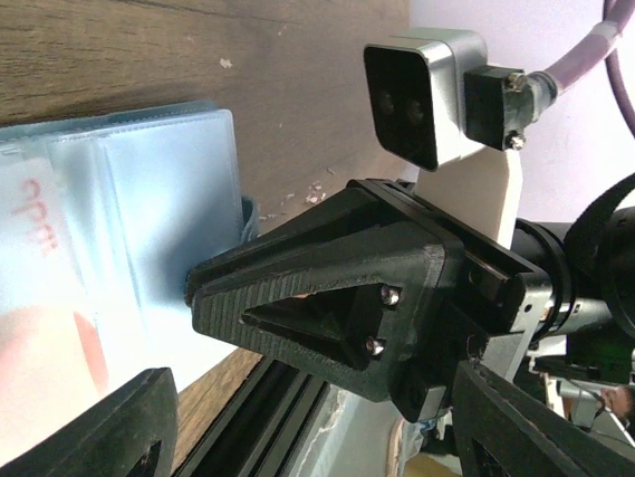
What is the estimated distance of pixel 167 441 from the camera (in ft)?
0.300

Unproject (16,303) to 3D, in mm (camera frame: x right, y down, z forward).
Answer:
(-71, 15, 101)

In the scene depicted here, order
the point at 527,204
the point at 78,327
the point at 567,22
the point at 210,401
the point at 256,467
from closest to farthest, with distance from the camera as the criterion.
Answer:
the point at 78,327, the point at 210,401, the point at 256,467, the point at 567,22, the point at 527,204

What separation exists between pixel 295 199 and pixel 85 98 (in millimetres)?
161

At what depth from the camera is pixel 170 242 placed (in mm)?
142

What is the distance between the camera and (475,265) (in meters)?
0.148

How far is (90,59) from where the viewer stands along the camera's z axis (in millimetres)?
128

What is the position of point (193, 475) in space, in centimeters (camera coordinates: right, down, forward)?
(-5.7, 10.9, 20.1)

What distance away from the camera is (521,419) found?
68mm

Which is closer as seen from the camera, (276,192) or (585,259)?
(585,259)

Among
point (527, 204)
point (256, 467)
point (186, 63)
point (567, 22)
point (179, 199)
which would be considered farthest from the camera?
point (527, 204)

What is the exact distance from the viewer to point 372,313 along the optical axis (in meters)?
0.153

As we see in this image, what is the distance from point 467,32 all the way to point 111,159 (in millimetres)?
115

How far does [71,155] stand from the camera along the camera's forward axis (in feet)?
0.372

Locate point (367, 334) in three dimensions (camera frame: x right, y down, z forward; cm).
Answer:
(1.8, 3.4, 15.6)

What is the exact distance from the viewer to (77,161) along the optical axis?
0.376 ft

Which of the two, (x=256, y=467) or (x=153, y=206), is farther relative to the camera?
(x=256, y=467)

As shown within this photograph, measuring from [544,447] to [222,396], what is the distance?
6.97 inches

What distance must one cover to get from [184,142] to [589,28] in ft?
2.079

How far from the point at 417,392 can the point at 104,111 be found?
139 millimetres

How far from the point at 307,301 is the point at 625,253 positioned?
0.124m

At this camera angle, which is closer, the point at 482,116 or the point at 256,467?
the point at 482,116

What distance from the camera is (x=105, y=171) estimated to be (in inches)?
4.77
